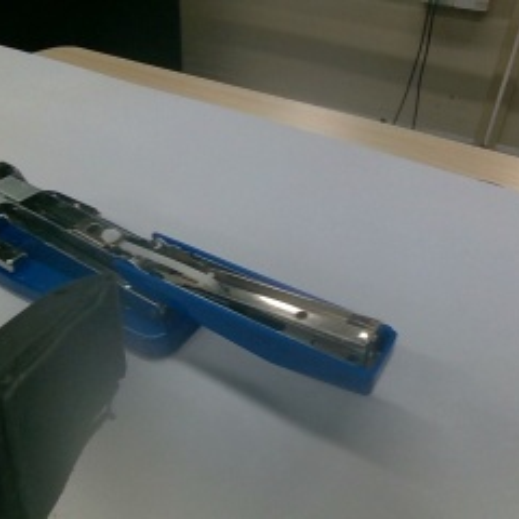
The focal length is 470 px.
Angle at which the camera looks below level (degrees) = 39
